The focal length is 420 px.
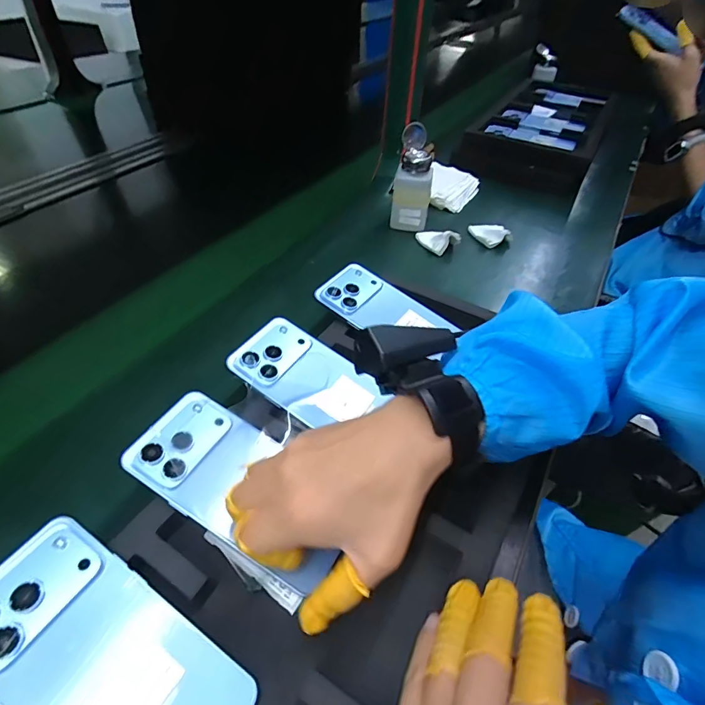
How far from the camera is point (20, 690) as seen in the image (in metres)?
0.213

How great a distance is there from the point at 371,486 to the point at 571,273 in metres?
0.450

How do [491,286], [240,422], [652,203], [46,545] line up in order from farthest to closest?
[652,203] > [491,286] > [240,422] > [46,545]

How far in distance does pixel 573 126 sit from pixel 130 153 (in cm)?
84.5

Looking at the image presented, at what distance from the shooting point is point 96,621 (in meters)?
0.237

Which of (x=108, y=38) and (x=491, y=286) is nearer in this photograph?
(x=491, y=286)

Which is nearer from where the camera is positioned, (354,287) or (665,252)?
(354,287)

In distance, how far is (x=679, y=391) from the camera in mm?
254

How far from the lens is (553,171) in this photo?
2.269 ft

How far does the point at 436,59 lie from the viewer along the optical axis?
1.492 meters

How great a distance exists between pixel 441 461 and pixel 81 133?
122.4 centimetres

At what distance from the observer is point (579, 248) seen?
1.955 feet

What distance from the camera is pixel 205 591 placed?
25.7 centimetres

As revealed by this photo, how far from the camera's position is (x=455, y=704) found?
174 millimetres

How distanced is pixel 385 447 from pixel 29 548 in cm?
22.1

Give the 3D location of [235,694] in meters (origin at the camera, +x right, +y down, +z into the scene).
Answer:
(-0.065, 0.189, 0.229)

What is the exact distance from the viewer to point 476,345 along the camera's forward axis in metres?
0.276

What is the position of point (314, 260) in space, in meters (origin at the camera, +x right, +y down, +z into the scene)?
(-0.051, -0.124, 0.559)

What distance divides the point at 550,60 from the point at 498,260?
714mm

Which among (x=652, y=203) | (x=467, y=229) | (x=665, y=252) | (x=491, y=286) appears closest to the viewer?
(x=491, y=286)

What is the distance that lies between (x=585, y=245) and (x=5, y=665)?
727 mm

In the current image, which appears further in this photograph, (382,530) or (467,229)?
(467,229)

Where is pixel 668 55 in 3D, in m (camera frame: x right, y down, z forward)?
(0.515, -0.484, 0.677)
